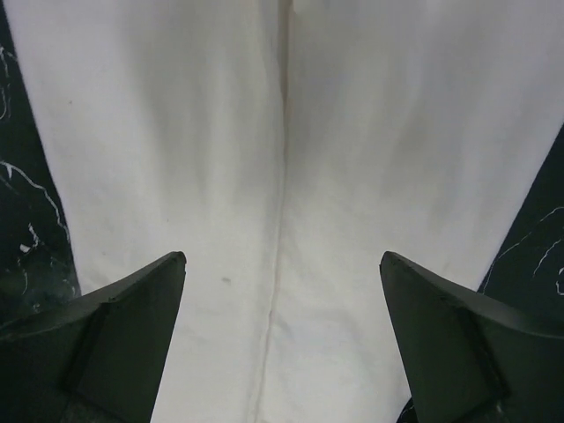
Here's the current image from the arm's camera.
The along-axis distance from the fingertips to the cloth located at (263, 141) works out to 2.1 inches.
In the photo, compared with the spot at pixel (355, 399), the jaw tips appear higher.
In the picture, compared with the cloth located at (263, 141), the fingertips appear lower.
